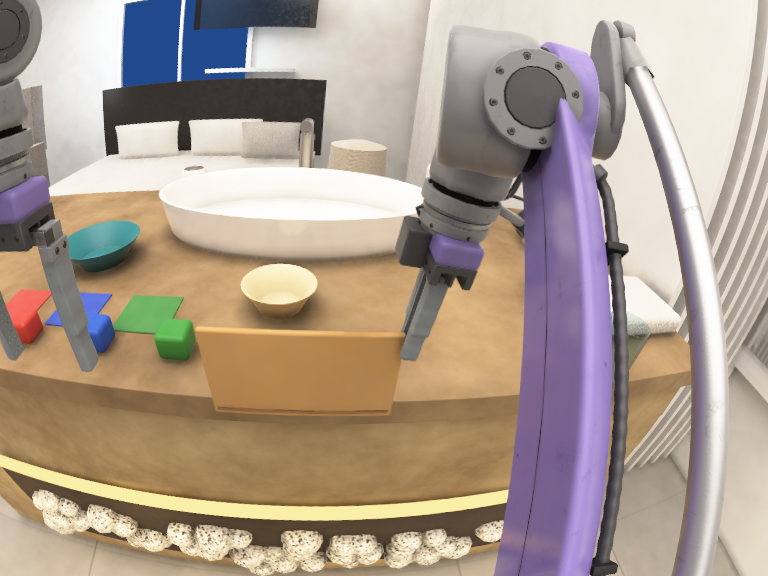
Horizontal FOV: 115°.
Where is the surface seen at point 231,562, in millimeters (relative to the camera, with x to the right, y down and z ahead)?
(-460, 827, 879)

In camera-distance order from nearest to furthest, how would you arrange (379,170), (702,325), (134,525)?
(702,325), (134,525), (379,170)

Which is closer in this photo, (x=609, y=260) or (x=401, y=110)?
(x=609, y=260)

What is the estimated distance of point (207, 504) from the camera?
637 millimetres

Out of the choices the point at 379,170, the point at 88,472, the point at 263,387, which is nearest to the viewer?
the point at 263,387

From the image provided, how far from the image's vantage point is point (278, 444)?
1.852 ft

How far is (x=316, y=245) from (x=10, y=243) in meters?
0.632

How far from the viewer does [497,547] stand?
102.8cm

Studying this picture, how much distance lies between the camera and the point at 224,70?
3.046 metres

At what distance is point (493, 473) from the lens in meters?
0.708

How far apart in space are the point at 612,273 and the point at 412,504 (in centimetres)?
74.1

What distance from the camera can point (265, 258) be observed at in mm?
787

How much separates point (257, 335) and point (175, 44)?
4140 millimetres

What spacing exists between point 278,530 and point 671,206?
89.4 centimetres

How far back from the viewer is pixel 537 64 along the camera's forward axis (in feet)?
0.457

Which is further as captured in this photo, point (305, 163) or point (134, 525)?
point (305, 163)

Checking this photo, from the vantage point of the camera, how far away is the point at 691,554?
0.235ft

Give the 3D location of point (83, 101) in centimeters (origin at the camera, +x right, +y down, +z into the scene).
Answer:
(-341.4, -211.9, 302.1)

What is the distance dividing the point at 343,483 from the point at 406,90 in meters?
3.840

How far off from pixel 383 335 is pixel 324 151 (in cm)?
383.2

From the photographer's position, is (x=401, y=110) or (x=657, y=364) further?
(x=401, y=110)

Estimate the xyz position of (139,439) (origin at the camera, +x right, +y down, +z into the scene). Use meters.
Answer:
(-0.425, 0.263, 0.533)

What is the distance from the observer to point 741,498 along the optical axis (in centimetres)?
90.0
